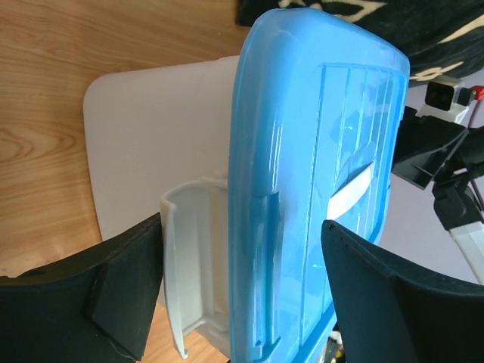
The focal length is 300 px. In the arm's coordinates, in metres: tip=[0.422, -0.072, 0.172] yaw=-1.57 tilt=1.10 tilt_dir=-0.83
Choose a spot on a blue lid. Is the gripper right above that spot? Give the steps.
Blue lid: at (320, 90)
Spot straight below the gripper: (148, 194)
Offset right in the image ≈ 0.033 m
Offset up in the image ≈ 0.065 m
Image right, in the arm's axes = (cos(yaw), sin(yaw)) = (cos(-1.57), sin(-1.57)) = (0.001, -1.000)
Image up, in the arm's axes = (-sin(yaw), cos(yaw)) = (1.000, 0.001)
Move = offset right * image right + offset up * image up = 0.033 * (0.001, -1.000) + 0.065 * (1.000, 0.001) = (0.065, -0.033) m
Goal = tip + move = (0.422, -0.072) + (0.065, -0.033) = (0.487, -0.105) m
Distance to move = sqrt(0.065^2 + (-0.033)^2) = 0.073 m
Lined up (within 0.02 m)? 0.073 >= 0.02, so no
